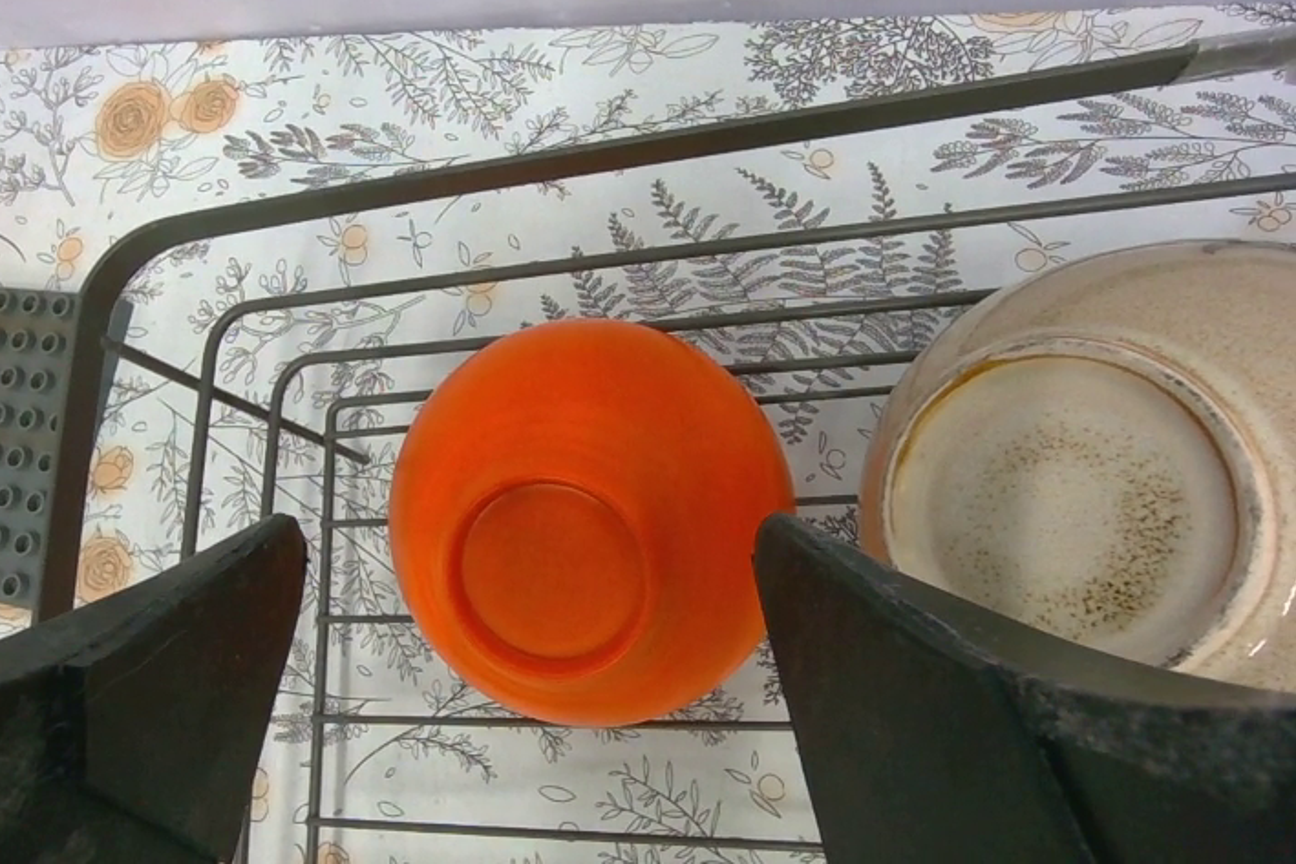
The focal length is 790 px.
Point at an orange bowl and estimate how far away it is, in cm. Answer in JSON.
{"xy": [591, 470], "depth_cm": 17.3}
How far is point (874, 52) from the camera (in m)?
0.275
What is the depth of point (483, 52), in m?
0.316
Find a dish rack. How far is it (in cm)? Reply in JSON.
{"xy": [1243, 52], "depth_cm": 14.6}
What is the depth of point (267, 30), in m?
0.342
